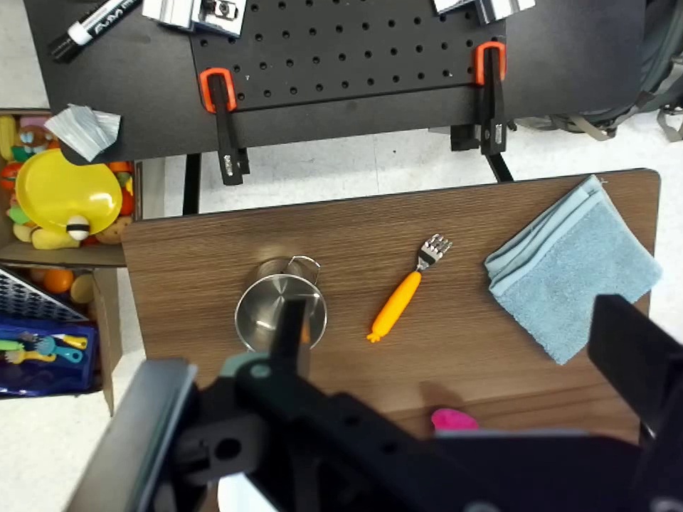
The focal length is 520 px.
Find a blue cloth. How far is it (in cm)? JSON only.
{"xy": [573, 273], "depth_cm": 61.6}
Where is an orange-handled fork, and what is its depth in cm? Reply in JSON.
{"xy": [405, 289], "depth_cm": 61.6}
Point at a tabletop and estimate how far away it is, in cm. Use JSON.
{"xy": [362, 227], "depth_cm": 60.1}
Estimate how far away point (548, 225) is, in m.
0.595
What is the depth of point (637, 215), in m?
0.620
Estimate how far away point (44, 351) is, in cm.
115.7
